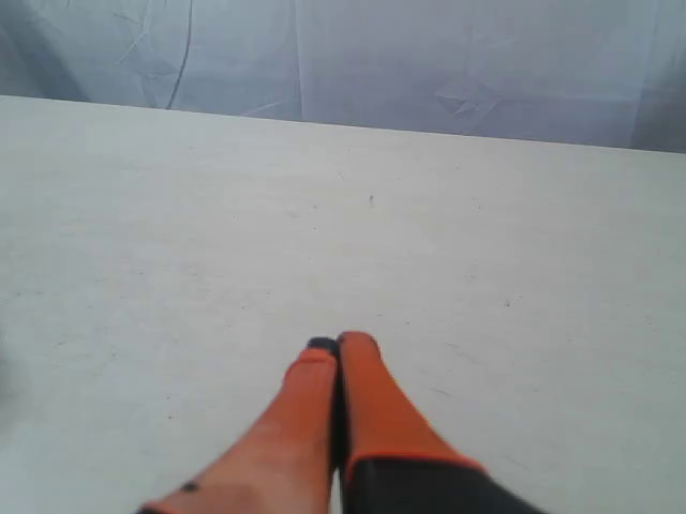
What is the distance between the camera and the point at (546, 275), in millimeters? Just the number.
425
Which is further off, the point at (556, 379) or the point at (334, 298)?
point at (334, 298)
How far are the point at (68, 387) and the point at (546, 275) from each other, in millimeters? Just the number.
352
